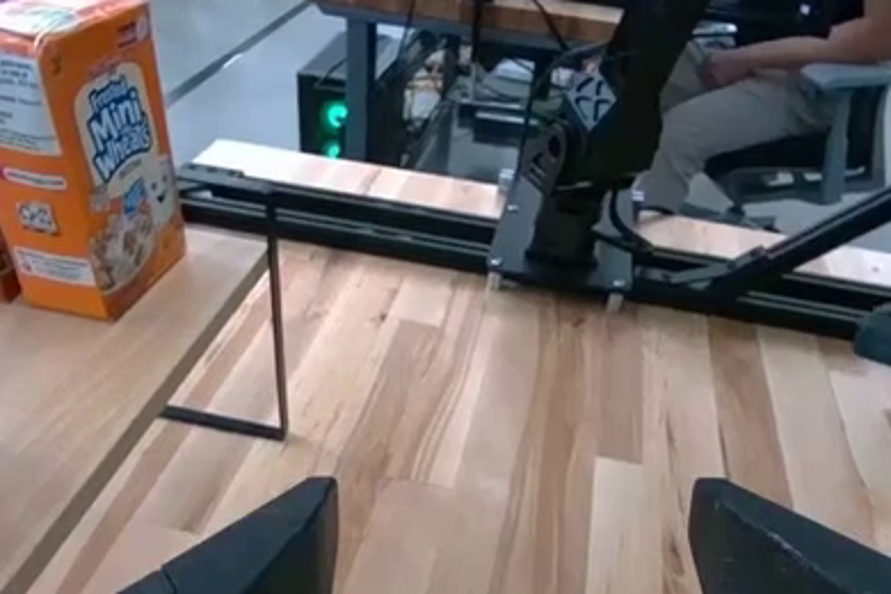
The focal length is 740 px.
Q1. does the gripper need to shift left to line up with the orange box near (53, 62)
A1. Yep.

Q2. How far does the hand have to reach forward to get level with the orange box near (53, 62), in metres? Leave out the unit.
A2. 0.192

Q3. In the gripper's frame of reference, is the orange box near (53, 62) up or down from the jaws' axis, and how much, in metres? Leave out the unit. Count up as positive.
A3. 0.075

